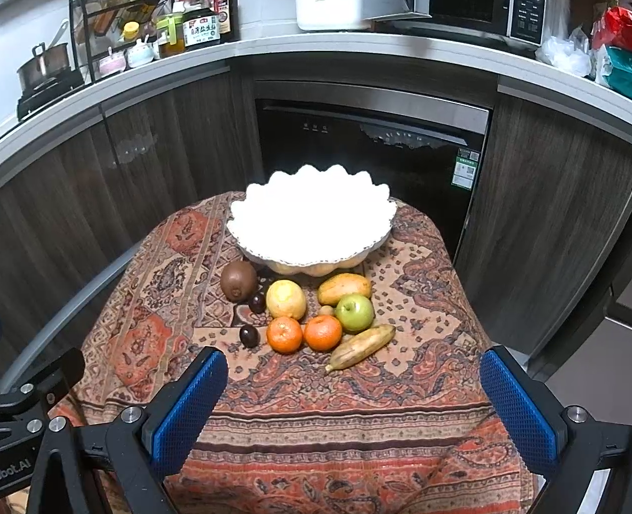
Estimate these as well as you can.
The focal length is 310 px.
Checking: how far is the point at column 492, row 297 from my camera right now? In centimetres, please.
Close to 69.2 cm.
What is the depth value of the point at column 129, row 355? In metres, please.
Roughly 0.378 m from the viewpoint.
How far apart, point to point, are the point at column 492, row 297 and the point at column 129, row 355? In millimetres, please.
Somewhere around 795 mm.
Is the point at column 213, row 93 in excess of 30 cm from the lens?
yes
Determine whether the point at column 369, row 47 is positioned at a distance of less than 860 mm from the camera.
yes
